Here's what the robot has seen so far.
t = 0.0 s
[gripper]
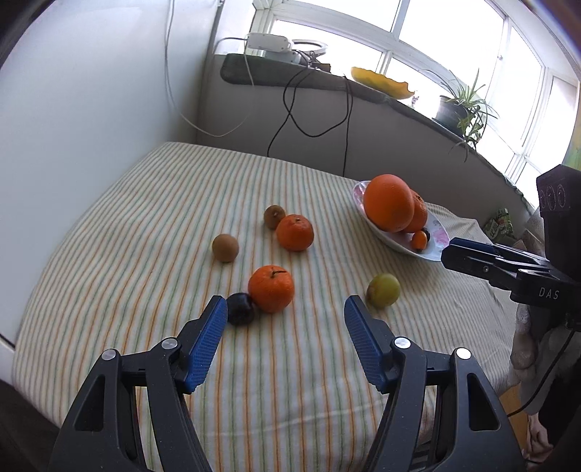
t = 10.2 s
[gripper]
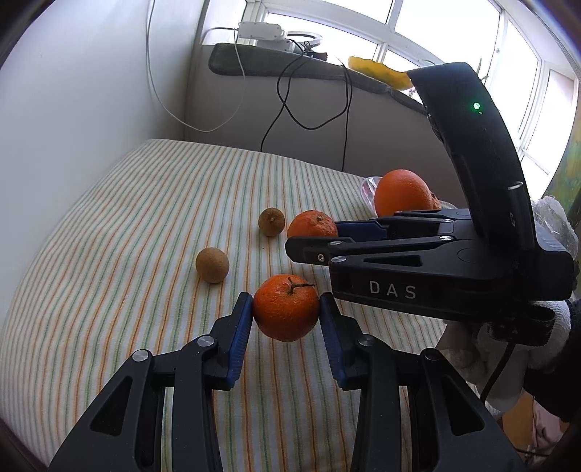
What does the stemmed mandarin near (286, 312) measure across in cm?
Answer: 3.3 cm
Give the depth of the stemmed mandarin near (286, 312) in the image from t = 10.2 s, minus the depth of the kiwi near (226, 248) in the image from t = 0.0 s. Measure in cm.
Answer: -9.0 cm
